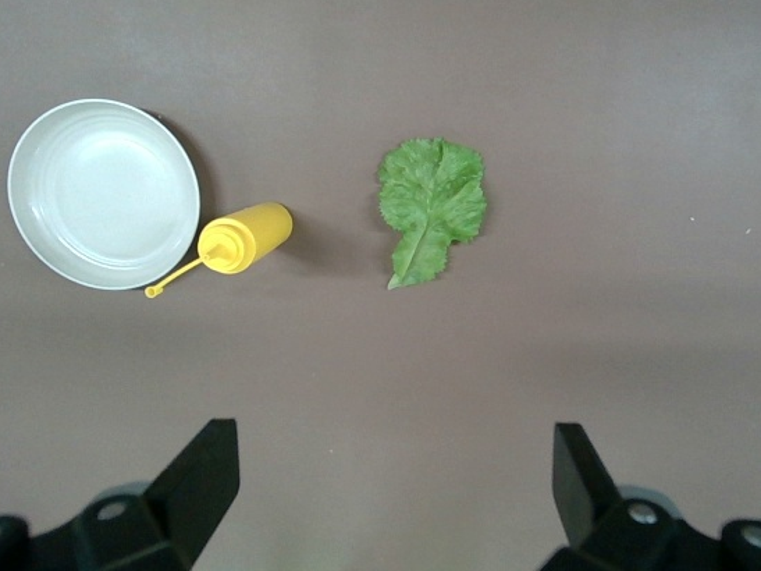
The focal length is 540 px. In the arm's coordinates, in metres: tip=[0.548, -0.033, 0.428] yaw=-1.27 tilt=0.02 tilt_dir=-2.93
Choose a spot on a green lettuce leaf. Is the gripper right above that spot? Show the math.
Green lettuce leaf: at (430, 177)
Spot straight below the gripper: (422, 243)
Gap right in the image ≈ 0.008 m
Gap up in the image ≈ 0.068 m
Image right, in the arm's axes = (cos(yaw), sin(yaw)) = (cos(-1.27), sin(-1.27)) = (0.296, -0.955)
Image up, in the arm's axes = (-sin(yaw), cos(yaw)) = (0.955, 0.296)
Move = gap right * image right + gap up * image up = 0.008 * (0.296, -0.955) + 0.068 * (0.955, 0.296) = (0.067, 0.012) m
Target = tip + move = (0.548, -0.033) + (0.067, 0.012) = (0.615, -0.021) m
Length of the move = sqrt(0.067^2 + 0.012^2) = 0.068 m
Lined up (within 0.02 m)? 0.068 >= 0.02, so no
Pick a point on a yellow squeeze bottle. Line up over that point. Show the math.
Yellow squeeze bottle: at (239, 237)
Spot straight below the gripper: (422, 243)
Gap right in the image ≈ -0.146 m
Gap up in the image ≈ 0.024 m
Image right, in the arm's axes = (cos(yaw), sin(yaw)) = (cos(-1.27), sin(-1.27)) = (0.296, -0.955)
Image up, in the arm's axes = (-sin(yaw), cos(yaw)) = (0.955, 0.296)
Move = gap right * image right + gap up * image up = -0.146 * (0.296, -0.955) + 0.024 * (0.955, 0.296) = (-0.020, 0.147) m
Target = tip + move = (0.548, -0.033) + (-0.020, 0.147) = (0.528, 0.114) m
Length of the move = sqrt((-0.020)^2 + 0.147^2) = 0.148 m
Lined up already (within 0.02 m)? 0.148 >= 0.02, so no
